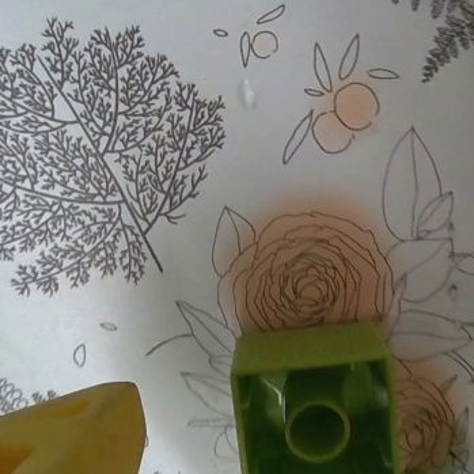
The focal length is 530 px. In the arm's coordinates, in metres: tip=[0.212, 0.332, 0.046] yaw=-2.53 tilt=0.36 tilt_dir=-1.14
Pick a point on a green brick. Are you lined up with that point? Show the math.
Green brick: at (315, 435)
Going straight down, the gripper lands at: (309, 374)
Offset right in the picture ≈ 0.001 m
Offset up in the picture ≈ -0.016 m
Picture right, in the arm's axes = (cos(yaw), sin(yaw)) = (cos(-2.53), sin(-2.53)) = (-0.819, -0.574)
Picture up, in the arm's axes = (-sin(yaw), cos(yaw)) = (0.574, -0.819)
Move = offset right · picture right + offset up · picture up = 0.001 · (-0.819, -0.574) + (-0.016) · (0.574, -0.819) = (-0.010, 0.013) m
New position = tip + move = (0.212, 0.332) + (-0.010, 0.013) = (0.202, 0.345) m
Length of the move = √((-0.010)² + 0.013²) = 0.016 m
Lined up (within 0.02 m)? 0.016 < 0.02, so yes
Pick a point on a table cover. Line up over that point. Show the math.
Table cover: at (114, 0)
Going straight down, the gripper lands at: (309, 374)
Offset right in the picture ≈ -0.040 m
Offset up in the picture ≈ 0.078 m
Picture right, in the arm's axes = (cos(yaw), sin(yaw)) = (cos(-2.53), sin(-2.53)) = (-0.819, -0.574)
Picture up, in the arm's axes = (-sin(yaw), cos(yaw)) = (0.574, -0.819)
Move = offset right · picture right + offset up · picture up = -0.040 · (-0.819, -0.574) + 0.078 · (0.574, -0.819) = (0.078, -0.041) m
New position = tip + move = (0.212, 0.332) + (0.078, -0.041) = (0.290, 0.291) m
Length of the move = √(0.078² + (-0.041)²) = 0.088 m
Lined up to begin with (within 0.02 m)? 0.088 ≥ 0.02, so no
